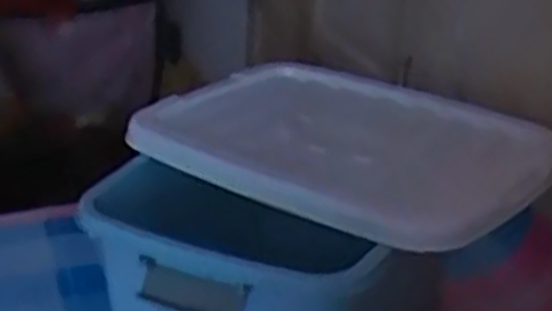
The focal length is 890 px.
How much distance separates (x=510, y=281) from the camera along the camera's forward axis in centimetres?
106.6

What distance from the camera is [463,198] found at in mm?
813

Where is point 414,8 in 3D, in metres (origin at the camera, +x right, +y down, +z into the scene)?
(0.182, -0.193, 1.179)

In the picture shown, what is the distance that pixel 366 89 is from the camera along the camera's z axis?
1.034m

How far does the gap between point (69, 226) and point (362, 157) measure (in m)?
0.415

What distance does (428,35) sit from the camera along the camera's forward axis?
3.813 ft

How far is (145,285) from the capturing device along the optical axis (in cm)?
77.6

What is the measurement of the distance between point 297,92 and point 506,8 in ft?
1.026

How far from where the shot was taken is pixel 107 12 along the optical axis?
7.020ft

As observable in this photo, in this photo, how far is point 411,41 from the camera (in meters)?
1.183

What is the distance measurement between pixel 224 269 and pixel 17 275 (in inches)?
15.39

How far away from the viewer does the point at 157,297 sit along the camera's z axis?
770 millimetres

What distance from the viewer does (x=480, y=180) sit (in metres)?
0.841

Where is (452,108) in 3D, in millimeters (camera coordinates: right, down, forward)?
(193, -52, 980)

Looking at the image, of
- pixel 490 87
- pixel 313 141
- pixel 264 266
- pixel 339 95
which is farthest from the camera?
pixel 490 87

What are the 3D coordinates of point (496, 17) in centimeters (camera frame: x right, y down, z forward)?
(27.9, -17.4, 113.6)

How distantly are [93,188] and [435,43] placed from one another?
52.4 cm

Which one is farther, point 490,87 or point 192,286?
point 490,87

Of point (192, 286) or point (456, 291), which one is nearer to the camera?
point (192, 286)

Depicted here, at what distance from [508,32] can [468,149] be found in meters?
0.288

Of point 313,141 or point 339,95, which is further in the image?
point 339,95

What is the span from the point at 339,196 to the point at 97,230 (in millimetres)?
225

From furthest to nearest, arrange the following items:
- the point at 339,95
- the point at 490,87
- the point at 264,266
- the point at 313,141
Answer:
the point at 490,87
the point at 339,95
the point at 313,141
the point at 264,266
